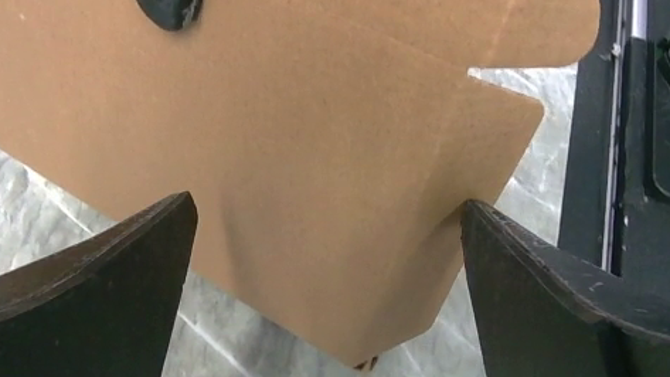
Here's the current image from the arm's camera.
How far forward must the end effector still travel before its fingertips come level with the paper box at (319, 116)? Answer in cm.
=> Approximately 0.7 centimeters.
